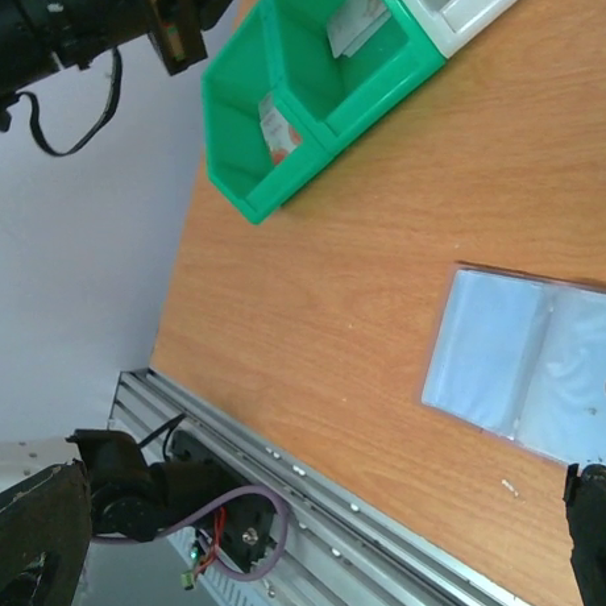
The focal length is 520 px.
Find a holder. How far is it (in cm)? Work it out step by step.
Position in the image: (551, 364)
Endpoints: (550, 457), (595, 286)
Span in the image = √((595 - 550)² + (457 - 286)²) = 177 px
Actual span ≈ 9.9 cm
Distance from the camera = focal length · actual span / span in the image = 520 · 9.9 / 177 = 29.1 cm
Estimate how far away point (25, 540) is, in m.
0.076
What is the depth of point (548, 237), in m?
0.319
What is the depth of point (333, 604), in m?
0.395
